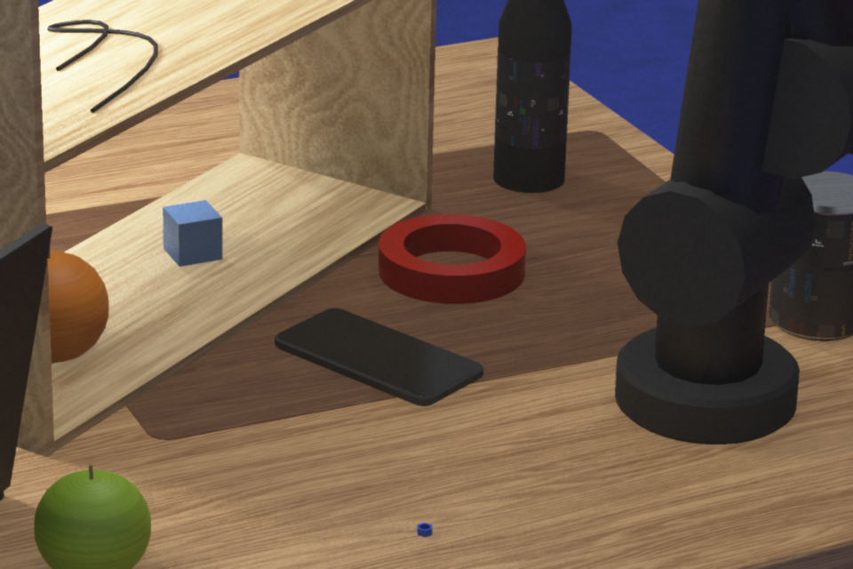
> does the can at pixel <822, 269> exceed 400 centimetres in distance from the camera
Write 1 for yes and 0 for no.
0
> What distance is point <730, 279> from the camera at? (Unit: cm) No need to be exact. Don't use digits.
Two hundred two centimetres.
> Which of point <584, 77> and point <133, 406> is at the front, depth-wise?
Point <133, 406>.
